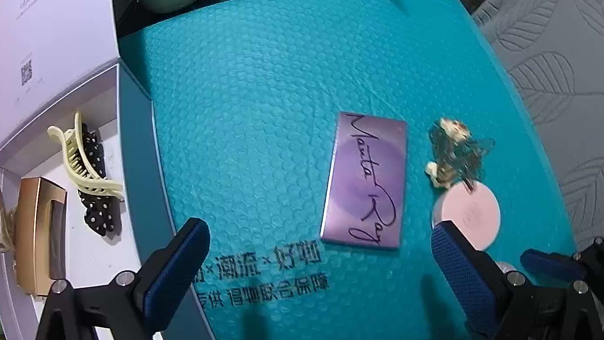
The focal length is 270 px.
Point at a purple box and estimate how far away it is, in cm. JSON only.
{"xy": [366, 175], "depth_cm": 16.7}
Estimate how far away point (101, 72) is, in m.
0.148
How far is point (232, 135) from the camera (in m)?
0.190
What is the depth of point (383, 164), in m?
0.171
